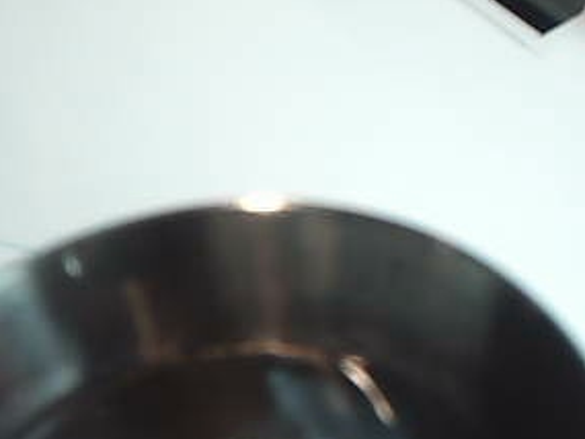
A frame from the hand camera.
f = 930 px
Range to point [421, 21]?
51.1 cm

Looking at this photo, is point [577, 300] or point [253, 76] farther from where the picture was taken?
Point [253, 76]

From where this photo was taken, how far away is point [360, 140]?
45.4 cm

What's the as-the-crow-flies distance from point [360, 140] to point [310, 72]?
5.5 cm

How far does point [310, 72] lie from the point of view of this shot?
48.6 cm

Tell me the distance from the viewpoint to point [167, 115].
46.8 cm

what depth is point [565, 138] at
45.2 cm

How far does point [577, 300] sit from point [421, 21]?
19.5 cm

